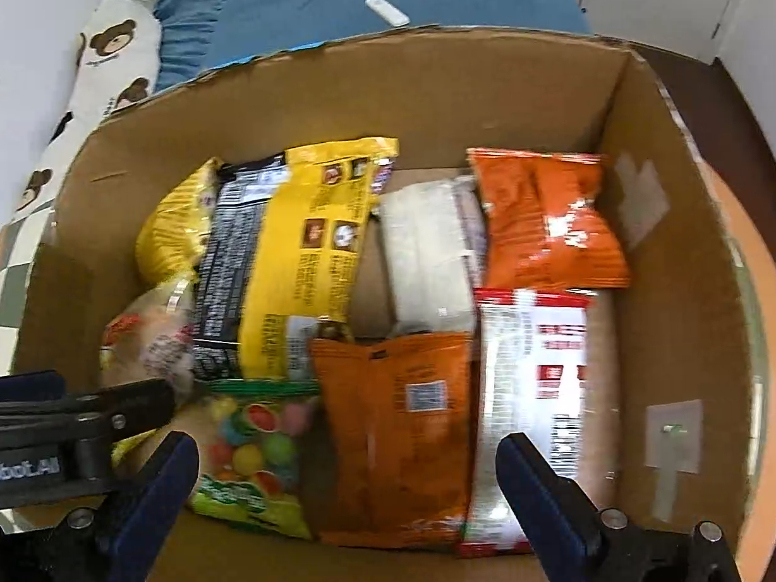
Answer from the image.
(1) Point to the red-and-white pack. If it isn't there, say "None".
Solution: column 531, row 404
(2) Measure the width of the white pack seen at column 430, row 251 from the image. Measure in metres. Round it. If it isn't there, say "None".
Solution: around 0.05 m
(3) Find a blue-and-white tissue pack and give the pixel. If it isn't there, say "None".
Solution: None
(4) Locate an open cardboard box with one point. If it isn't there, say "None".
Solution: column 664, row 251
